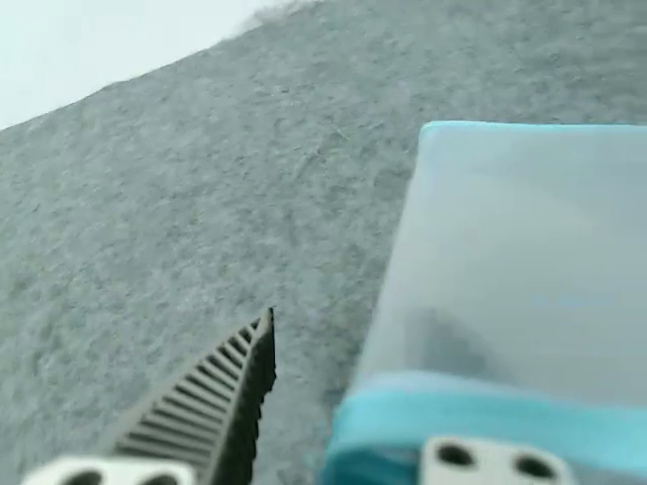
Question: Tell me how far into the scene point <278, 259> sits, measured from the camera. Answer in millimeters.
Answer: 229 mm

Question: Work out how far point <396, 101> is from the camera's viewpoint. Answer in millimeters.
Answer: 264 mm

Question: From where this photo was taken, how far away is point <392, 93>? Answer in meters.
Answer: 0.269 m

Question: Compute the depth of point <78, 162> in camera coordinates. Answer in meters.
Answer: 0.310 m

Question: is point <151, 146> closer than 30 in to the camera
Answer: yes

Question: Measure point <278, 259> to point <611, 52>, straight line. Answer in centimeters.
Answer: 20.7 cm

